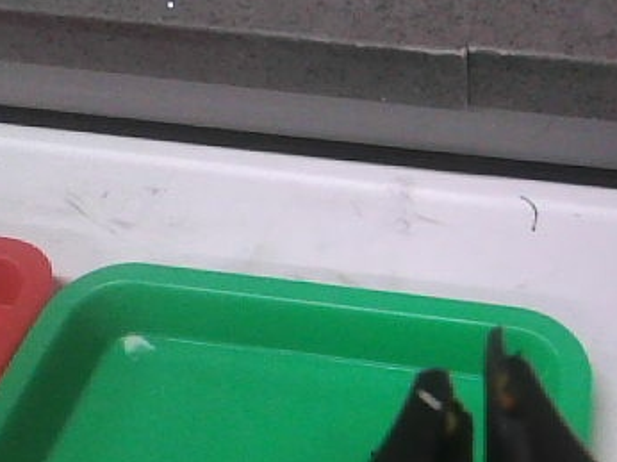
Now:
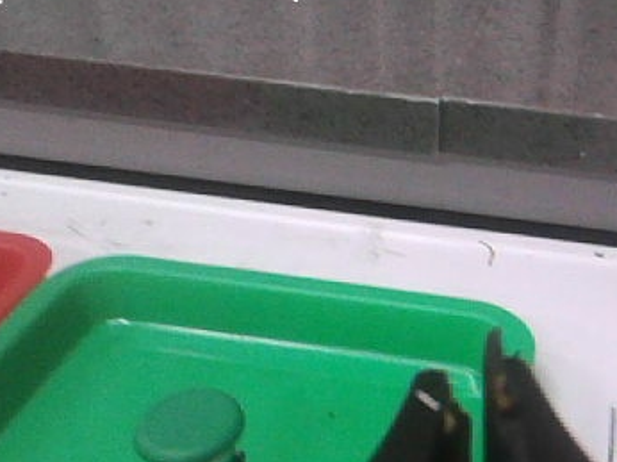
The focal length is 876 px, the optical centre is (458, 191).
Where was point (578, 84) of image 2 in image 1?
out of view
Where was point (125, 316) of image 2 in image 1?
[140, 332]
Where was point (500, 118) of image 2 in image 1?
[539, 71]
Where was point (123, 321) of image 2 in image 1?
[139, 339]
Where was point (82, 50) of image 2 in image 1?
[46, 0]
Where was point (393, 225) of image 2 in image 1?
[422, 177]
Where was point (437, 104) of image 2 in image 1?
[463, 56]
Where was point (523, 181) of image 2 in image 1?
[568, 127]
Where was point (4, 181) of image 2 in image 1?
out of view
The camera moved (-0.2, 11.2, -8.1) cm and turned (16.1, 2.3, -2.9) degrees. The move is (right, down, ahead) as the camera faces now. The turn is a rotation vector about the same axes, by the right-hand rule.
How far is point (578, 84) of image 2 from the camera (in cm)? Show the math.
Same point in image 1: out of view, so can't triangulate
Depth by eye: about 56.1 cm
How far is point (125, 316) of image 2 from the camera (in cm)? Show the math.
Same point in image 1: (140, 332)
Lens distortion: small
Corrected for the turn = (140, 332) rotated by (-16.1, -2.3, 2.9) degrees = (55, 589)
Disparity in y = 589 - 316 = 273 px
Pixels from centre = 589 - 191 = 398 px
Depth = (focal length * move down - pixels from centre * move ahead) / disparity = (876 * 11.2 - 398 * (-8.1)) / 273 = (9811.2 - (-3223.8)) / 273 = 13035 / 273 = 47.7 cm
